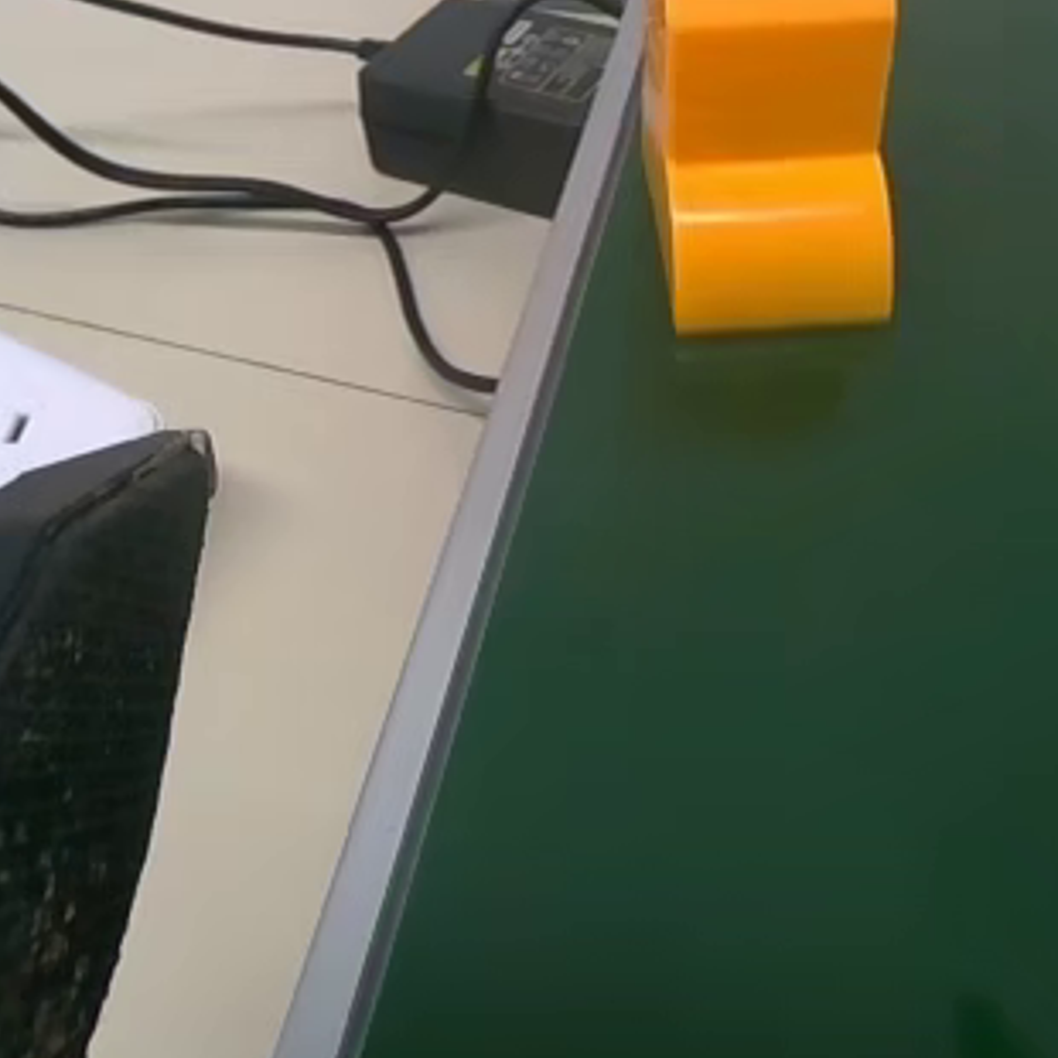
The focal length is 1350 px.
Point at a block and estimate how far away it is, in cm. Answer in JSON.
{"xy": [769, 63], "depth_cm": 19.6}
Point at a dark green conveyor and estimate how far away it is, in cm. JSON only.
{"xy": [875, 653], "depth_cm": 16.1}
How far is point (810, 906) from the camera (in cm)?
13.8
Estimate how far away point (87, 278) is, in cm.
34.7
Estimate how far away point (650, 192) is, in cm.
23.6
